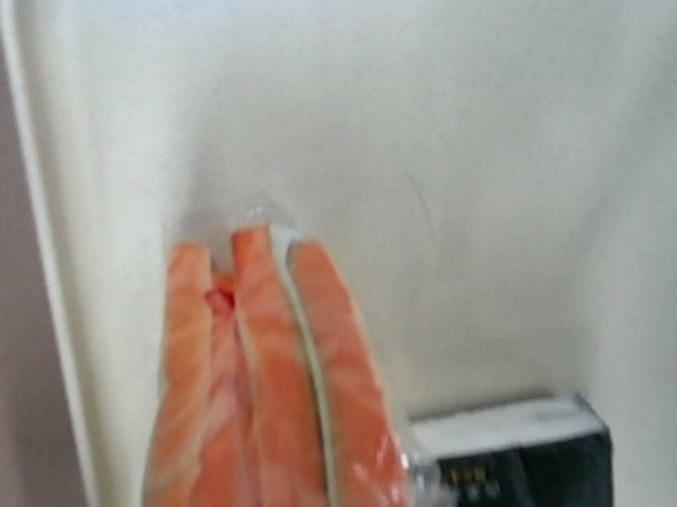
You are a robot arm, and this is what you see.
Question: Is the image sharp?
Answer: No, the image is rather blurry and grainy.

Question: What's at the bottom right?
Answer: A black and white box-like item

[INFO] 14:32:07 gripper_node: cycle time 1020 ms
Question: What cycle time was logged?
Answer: 1020 ms

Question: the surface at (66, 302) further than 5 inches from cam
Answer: yes

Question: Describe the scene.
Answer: A clear plastic package of orange-pink strips that look like salmon lies on a pale, off-white surface. Beside it is a black and white box-like item, partly cut off by the frame. A darker strip runs along the left edge.

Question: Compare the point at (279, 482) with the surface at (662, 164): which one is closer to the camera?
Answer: the point at (279, 482)

